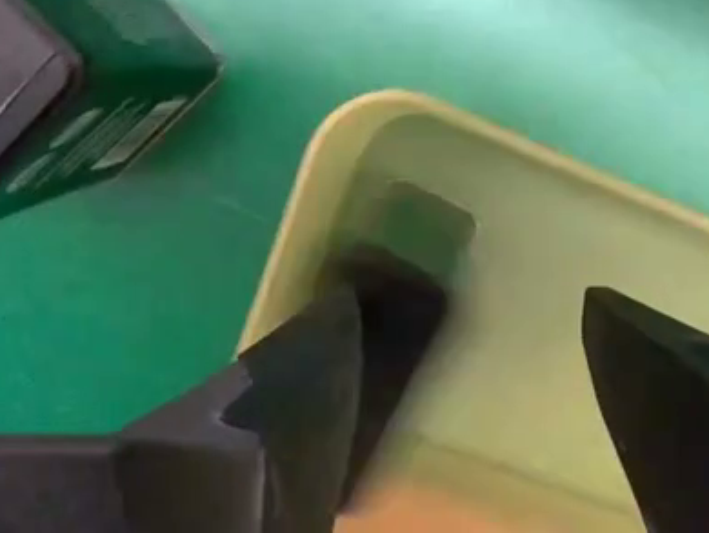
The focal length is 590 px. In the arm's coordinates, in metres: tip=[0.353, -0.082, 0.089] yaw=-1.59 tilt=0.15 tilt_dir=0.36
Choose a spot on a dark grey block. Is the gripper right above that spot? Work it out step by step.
Dark grey block: pixel (411, 250)
Where the gripper would land: (467, 202)
Gap right in the image ≈ -0.019 m
Gap up in the image ≈ -0.016 m
Image right, in the arm's axes = (cos(yaw), sin(yaw)) = (cos(-1.59), sin(-1.59)) = (-0.019, -1.000)
Image up, in the arm's axes = (-sin(yaw), cos(yaw)) = (1.000, -0.019)
Move = gap right * image right + gap up * image up = -0.019 * (-0.019, -1.000) + (-0.016) * (1.000, -0.019) = (-0.016, 0.019) m
New position = tip + move = (0.353, -0.082) + (-0.016, 0.019) = (0.337, -0.063) m
Distance to move = sqrt((-0.016)^2 + 0.019^2) = 0.025 m
Lined up (within 0.02 m)? 0.025 >= 0.02, so no
